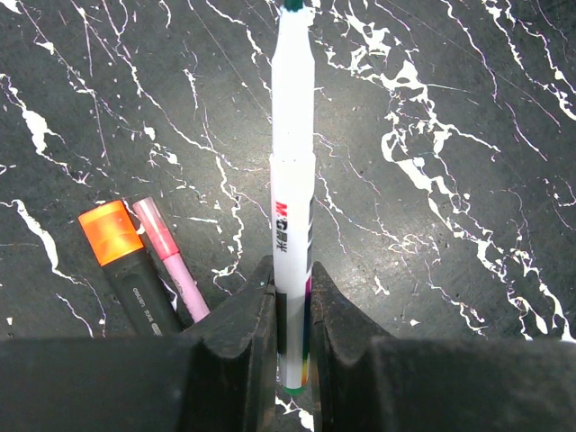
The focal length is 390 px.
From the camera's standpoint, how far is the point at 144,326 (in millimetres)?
236

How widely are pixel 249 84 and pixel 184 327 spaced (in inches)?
6.51

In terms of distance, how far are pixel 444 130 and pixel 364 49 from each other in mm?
81

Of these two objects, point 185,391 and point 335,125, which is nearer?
point 185,391

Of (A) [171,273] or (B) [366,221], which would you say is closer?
(A) [171,273]

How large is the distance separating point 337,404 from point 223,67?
0.816ft

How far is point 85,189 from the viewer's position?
24.8 cm

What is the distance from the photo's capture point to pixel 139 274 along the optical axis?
0.234 m

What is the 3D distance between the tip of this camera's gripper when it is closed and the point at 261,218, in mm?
113

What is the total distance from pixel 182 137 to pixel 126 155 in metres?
0.037

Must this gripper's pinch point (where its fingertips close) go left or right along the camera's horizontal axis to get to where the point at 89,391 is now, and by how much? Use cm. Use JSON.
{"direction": "left", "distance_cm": 1.8}

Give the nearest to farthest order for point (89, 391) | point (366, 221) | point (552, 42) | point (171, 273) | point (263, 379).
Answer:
point (89, 391) → point (263, 379) → point (171, 273) → point (366, 221) → point (552, 42)

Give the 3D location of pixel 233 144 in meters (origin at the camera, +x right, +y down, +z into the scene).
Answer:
(-0.036, -0.047, 0.260)

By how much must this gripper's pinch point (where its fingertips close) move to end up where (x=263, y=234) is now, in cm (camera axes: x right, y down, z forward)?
(-1.8, -0.7, 11.0)

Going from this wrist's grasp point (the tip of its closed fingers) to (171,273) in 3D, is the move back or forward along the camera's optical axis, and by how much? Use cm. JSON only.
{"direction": "forward", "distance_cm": 9.3}

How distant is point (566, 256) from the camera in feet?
0.928

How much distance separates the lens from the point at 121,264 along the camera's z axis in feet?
0.762

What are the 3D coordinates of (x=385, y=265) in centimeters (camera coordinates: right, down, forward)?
(6.8, 3.5, 26.7)

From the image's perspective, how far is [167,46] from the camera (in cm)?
25.9

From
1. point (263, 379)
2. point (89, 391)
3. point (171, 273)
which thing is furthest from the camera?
point (171, 273)

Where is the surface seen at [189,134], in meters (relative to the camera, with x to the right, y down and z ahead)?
(-0.064, -0.053, 0.257)

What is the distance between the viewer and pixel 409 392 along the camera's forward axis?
31 millimetres

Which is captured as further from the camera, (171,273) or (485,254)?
(485,254)

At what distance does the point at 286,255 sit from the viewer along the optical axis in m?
0.098

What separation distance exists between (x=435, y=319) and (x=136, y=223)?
21.2 centimetres

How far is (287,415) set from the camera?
25.4 centimetres

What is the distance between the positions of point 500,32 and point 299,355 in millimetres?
293
